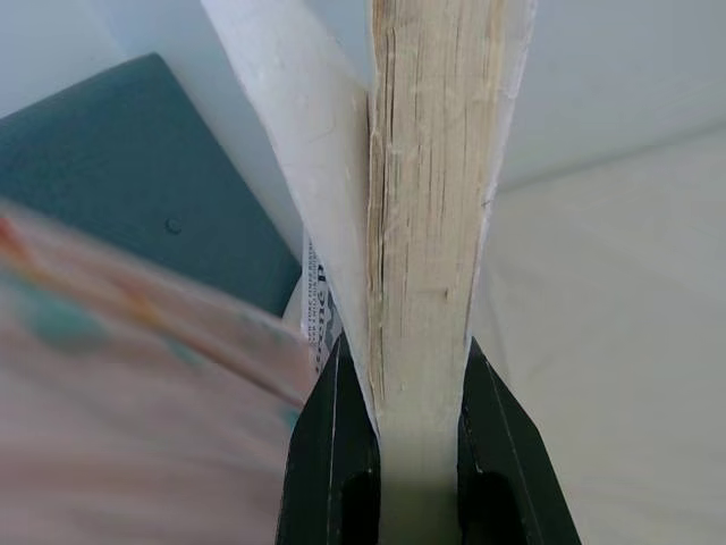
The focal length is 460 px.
Of the thick book located at (437, 226) and point (251, 237), the one in front from the camera's view is the thick book located at (437, 226).
Seen from the camera, point (470, 463) lies at a depth of 0.064 meters.
Between point (435, 65) and the thick book located at (437, 226), the distance is 0.023 meters.
